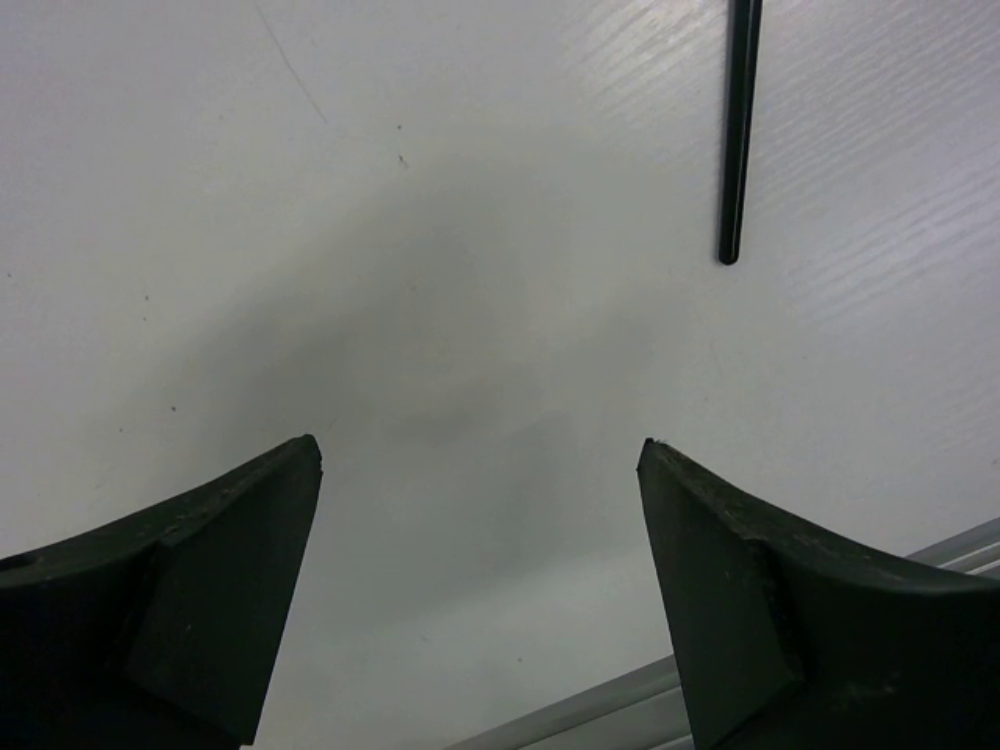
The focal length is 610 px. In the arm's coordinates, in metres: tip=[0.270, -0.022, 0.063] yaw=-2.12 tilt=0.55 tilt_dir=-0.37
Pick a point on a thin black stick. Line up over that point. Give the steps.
Thin black stick: at (744, 32)
Spot straight below the gripper: (504, 375)
Error right in the image ~ 0.065 m
Error up in the image ~ 0.099 m
Image right, in the arm's axes = (cos(yaw), sin(yaw)) = (cos(-2.12), sin(-2.12)) = (-0.522, -0.853)
Image up, in the arm's axes = (-sin(yaw), cos(yaw)) = (0.853, -0.522)
Move = error right * image right + error up * image up = 0.065 * (-0.522, -0.853) + 0.099 * (0.853, -0.522) = (0.051, -0.107) m
Goal = tip + move = (0.270, -0.022) + (0.051, -0.107) = (0.321, -0.129) m
Distance to move = sqrt(0.051**2 + (-0.107)**2) = 0.119 m
Lined up before the move (within 0.02 m)? 0.119 >= 0.02, so no
